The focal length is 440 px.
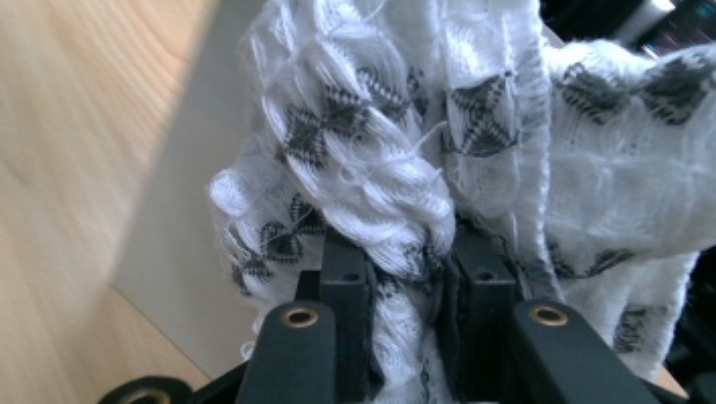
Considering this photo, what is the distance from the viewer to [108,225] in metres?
0.211

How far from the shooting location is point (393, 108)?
3.03 inches

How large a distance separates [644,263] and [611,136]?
0.024 metres

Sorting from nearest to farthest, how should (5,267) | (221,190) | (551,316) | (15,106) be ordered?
(551,316), (221,190), (5,267), (15,106)

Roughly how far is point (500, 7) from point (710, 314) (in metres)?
1.858

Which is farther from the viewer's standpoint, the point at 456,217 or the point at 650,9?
the point at 650,9

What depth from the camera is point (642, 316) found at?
81 mm

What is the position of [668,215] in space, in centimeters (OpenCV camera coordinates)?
(5.1, 0.2, 7.1)

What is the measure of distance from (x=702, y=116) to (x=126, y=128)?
0.879 feet

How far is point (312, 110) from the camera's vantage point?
0.257 feet

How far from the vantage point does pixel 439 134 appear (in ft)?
0.262

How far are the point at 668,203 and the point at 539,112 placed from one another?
1.00 inches

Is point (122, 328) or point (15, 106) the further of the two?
point (15, 106)

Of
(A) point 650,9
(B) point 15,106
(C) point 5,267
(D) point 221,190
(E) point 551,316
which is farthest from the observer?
(A) point 650,9

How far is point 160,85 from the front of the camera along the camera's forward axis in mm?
298

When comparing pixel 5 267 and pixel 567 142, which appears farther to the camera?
pixel 5 267

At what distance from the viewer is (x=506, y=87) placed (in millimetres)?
73

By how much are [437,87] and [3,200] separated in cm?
20.4

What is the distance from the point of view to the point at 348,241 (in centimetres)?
8.3

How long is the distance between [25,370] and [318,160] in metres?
0.153

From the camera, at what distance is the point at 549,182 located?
76 mm

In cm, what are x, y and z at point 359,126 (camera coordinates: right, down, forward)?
(0.0, -1.3, 7.7)

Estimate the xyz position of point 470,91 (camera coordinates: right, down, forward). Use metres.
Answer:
(0.019, -0.019, 0.075)
